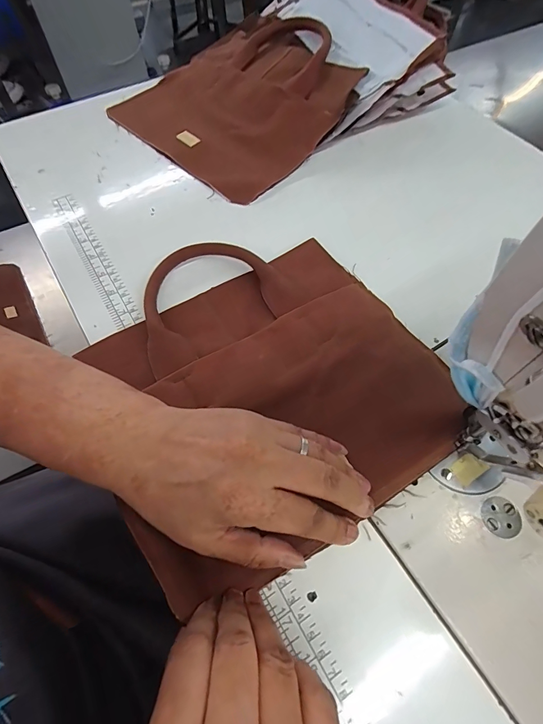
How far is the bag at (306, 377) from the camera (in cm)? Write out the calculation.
Edge pixels: (143, 556), (438, 356)
Physical size ≈ 26.9 cm
Size in pixels = √((438 - 143)² + (556 - 356)²) = 356 px
Focal length ≈ 370 px
Distance from the camera = focal length · physical size / size in pixels = 370 · 26.9 / 356 = 28.0 cm
